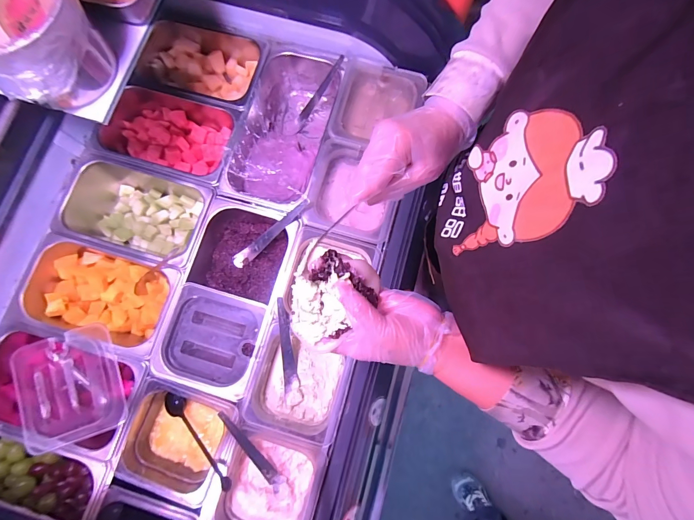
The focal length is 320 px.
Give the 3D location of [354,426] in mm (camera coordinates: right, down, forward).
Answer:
(12, 268, 521)

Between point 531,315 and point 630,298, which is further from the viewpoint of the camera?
point 531,315

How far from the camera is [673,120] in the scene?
0.159 meters

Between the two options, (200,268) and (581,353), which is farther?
(200,268)

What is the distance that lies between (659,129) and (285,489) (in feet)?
2.145

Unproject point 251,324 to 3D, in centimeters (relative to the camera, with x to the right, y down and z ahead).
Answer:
(-16.6, 11.3, 56.1)

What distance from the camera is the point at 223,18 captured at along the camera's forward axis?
2.129 feet

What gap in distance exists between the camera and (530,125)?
243mm

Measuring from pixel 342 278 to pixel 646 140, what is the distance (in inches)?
9.48

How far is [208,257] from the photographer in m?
0.635

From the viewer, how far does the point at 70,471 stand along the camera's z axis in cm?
56.7

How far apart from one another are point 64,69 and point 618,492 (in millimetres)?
713

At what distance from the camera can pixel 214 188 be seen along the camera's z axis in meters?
0.603

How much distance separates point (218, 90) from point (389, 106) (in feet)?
1.192

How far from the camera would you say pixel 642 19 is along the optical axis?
17.6cm

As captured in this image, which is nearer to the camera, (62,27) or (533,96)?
(533,96)

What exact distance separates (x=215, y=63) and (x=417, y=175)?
2.003 feet

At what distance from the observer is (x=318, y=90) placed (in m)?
0.702

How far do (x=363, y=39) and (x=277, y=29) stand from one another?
17.3 centimetres

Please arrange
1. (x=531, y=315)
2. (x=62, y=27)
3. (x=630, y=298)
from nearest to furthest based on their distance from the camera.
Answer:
(x=630, y=298)
(x=531, y=315)
(x=62, y=27)

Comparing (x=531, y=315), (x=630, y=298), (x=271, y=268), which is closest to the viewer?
(x=630, y=298)

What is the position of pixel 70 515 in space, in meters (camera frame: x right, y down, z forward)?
(-0.472, 0.437, 0.553)

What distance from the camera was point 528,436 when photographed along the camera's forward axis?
30.6 centimetres
